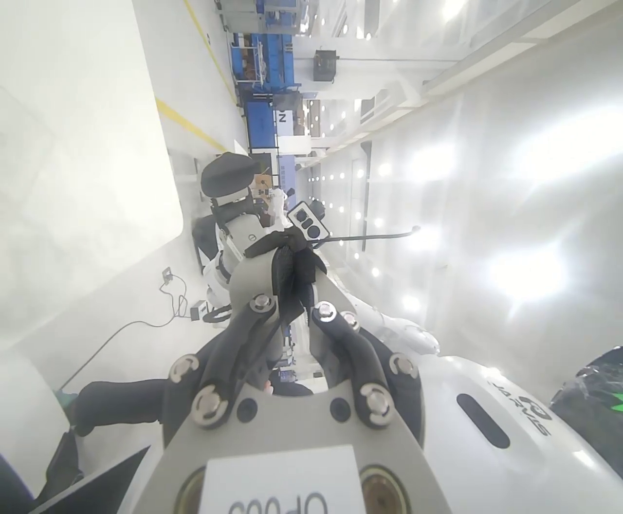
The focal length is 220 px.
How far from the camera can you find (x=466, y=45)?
13.084 feet

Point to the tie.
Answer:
(370, 238)

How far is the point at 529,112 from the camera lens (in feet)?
10.965

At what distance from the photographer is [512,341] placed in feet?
11.945

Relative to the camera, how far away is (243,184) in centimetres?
23.3

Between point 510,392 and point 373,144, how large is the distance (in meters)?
6.879

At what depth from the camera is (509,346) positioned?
12.109 ft

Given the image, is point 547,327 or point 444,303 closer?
point 547,327

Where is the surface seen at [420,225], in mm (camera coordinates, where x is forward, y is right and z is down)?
(4916, 2749, -675)

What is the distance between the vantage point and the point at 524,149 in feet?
11.184

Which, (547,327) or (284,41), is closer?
(547,327)

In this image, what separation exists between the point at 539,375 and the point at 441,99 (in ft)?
17.366

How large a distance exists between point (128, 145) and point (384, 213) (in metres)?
6.080

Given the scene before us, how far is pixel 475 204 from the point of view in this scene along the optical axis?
3.984m

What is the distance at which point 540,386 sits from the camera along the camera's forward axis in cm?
342.2

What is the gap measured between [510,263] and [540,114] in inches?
89.11

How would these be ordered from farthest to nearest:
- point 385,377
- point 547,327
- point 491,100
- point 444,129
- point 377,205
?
1. point 377,205
2. point 444,129
3. point 491,100
4. point 547,327
5. point 385,377

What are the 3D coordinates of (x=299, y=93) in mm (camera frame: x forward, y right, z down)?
(5235, -11, -3901)
